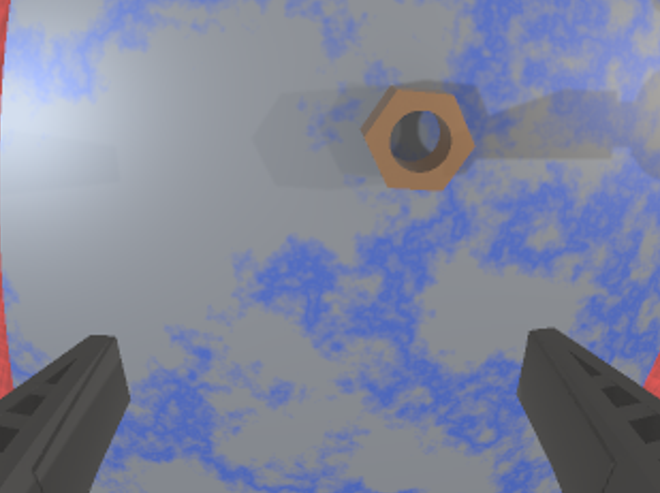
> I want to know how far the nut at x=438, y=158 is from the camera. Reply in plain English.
Its depth is about 20.8 cm.
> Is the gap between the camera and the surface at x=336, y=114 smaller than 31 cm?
Yep.
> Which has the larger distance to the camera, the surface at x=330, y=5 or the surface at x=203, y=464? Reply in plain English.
The surface at x=203, y=464, it's more distant.
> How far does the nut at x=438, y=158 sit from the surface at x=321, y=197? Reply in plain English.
Straight line: 5.3 cm.
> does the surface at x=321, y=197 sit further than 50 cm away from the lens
Nope.
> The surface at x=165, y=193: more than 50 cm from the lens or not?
Nope.
